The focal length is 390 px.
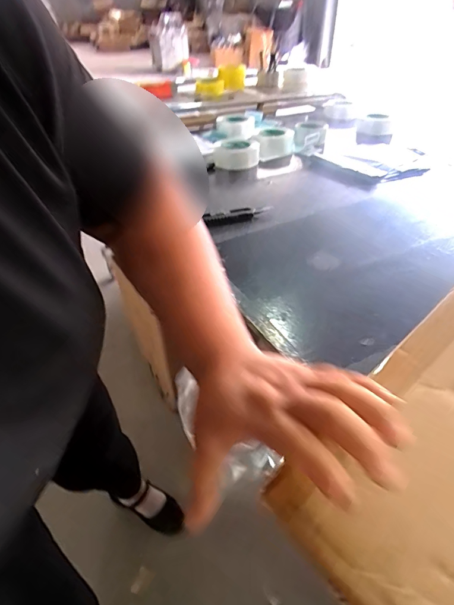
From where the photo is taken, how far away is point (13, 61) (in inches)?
47.23

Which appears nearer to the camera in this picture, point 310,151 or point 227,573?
point 227,573

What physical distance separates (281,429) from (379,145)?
127.9 cm

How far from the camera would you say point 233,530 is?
1.130 m

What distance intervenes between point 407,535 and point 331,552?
47mm

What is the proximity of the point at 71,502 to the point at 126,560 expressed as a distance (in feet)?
0.739

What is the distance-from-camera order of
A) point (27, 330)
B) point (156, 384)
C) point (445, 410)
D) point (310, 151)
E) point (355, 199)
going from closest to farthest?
1. point (27, 330)
2. point (445, 410)
3. point (355, 199)
4. point (310, 151)
5. point (156, 384)

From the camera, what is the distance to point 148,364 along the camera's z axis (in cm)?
164.7

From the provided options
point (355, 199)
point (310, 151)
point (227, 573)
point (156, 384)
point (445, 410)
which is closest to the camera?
point (445, 410)

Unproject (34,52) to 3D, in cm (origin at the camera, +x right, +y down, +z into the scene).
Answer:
(-60.8, -79.0, 123.2)

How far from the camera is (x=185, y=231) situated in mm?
373

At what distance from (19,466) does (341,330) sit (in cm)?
43.4

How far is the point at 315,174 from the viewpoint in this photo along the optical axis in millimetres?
1032

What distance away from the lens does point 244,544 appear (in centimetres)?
110.9

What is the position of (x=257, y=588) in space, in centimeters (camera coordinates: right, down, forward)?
(8.2, 76.7, 104.8)

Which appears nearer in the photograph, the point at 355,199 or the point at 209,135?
the point at 355,199

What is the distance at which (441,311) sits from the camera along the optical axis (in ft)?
1.291

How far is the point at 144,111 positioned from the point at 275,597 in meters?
1.469

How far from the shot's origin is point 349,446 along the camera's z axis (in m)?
0.234

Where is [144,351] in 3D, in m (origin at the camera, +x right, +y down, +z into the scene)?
(-0.327, 0.195, 1.551)

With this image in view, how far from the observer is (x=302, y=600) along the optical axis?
3.339 ft

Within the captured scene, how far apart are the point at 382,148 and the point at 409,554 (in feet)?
4.254
